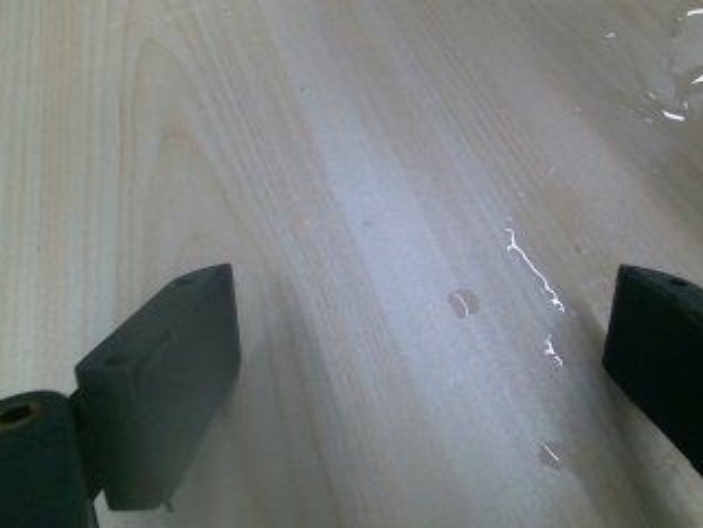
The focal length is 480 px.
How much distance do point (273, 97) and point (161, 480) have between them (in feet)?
0.364

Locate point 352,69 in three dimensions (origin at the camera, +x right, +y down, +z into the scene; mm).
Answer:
(1, -60, 148)

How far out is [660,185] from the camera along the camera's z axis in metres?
0.121

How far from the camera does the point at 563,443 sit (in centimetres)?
9.2

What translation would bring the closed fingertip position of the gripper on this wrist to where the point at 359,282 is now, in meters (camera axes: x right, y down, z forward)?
(-0.014, -0.002, 0.001)

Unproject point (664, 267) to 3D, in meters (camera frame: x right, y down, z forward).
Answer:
(0.075, 0.001, 0.110)

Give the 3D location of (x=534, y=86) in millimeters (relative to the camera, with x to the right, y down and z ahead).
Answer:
(55, -53, 140)

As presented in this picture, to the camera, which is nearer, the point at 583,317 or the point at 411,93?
the point at 583,317

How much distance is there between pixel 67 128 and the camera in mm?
141

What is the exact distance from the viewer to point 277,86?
0.146 m

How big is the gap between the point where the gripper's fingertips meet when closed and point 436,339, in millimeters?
13

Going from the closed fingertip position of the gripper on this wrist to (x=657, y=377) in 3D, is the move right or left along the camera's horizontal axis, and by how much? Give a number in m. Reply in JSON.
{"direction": "right", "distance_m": 0.034}

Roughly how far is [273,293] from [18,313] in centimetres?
5.8

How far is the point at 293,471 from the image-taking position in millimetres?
93

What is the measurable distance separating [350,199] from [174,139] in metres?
0.054

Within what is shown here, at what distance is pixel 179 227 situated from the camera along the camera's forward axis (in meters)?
0.123

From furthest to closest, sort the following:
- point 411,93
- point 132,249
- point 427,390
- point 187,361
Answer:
point 411,93 → point 132,249 → point 427,390 → point 187,361

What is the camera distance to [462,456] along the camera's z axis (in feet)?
0.304

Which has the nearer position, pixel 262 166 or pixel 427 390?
pixel 427 390

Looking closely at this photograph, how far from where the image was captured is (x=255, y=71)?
0.150 m

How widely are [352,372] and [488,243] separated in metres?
0.046

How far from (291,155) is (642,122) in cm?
10.1

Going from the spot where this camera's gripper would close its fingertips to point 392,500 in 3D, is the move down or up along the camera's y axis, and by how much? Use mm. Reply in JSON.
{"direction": "down", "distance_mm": 38}

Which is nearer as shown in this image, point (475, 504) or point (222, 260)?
point (475, 504)

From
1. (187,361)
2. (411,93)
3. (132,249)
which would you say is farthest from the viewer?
(411,93)

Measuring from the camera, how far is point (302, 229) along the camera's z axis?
120 mm
